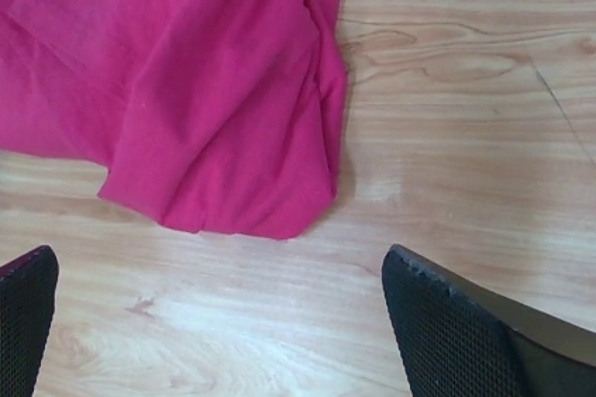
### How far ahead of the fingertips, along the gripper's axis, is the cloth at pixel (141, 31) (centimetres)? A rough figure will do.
It's 21 centimetres.

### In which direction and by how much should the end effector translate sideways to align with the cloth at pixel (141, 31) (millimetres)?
Roughly 51 millimetres to the left.

